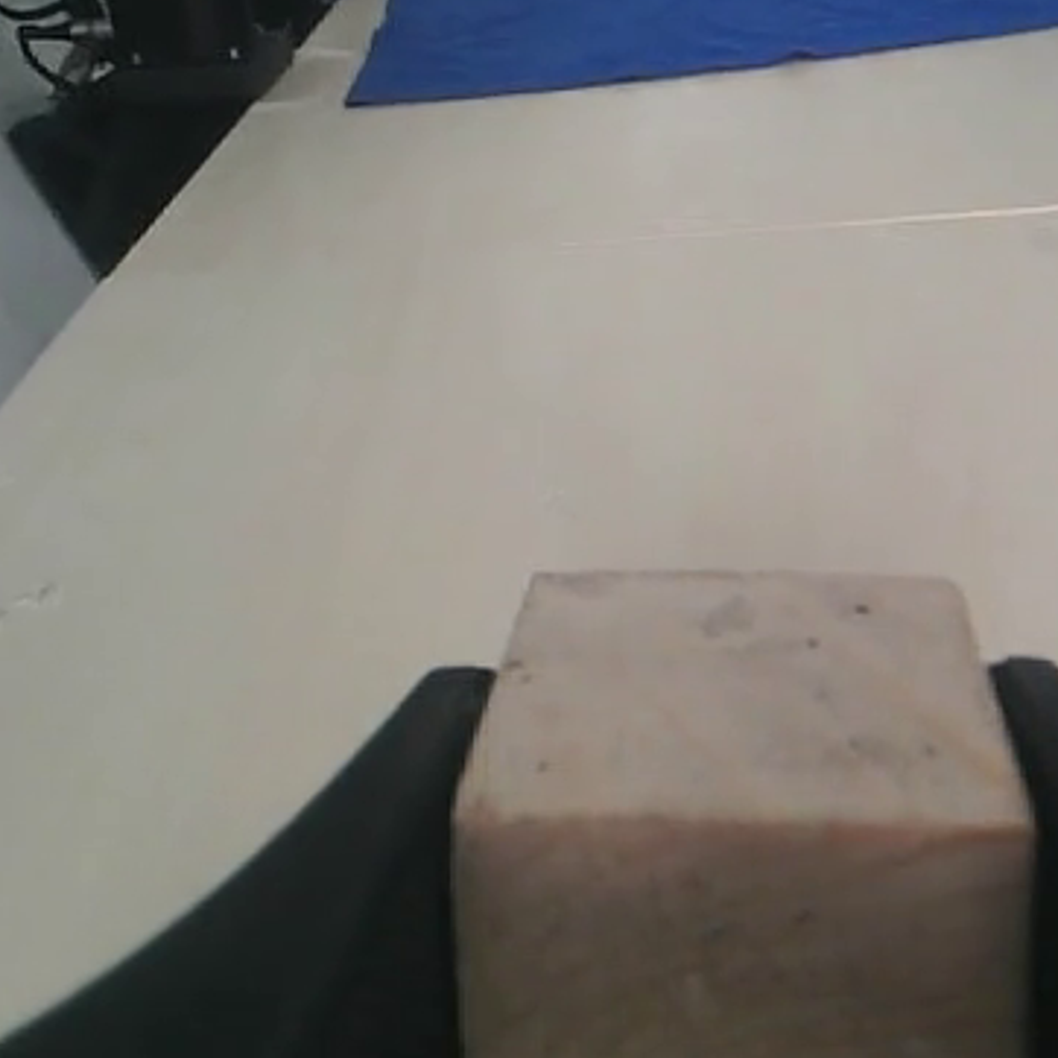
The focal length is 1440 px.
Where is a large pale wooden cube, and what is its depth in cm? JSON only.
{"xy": [743, 822], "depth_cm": 8.9}
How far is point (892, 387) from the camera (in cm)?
63.3
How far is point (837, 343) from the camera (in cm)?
67.4
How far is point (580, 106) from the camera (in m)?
1.012
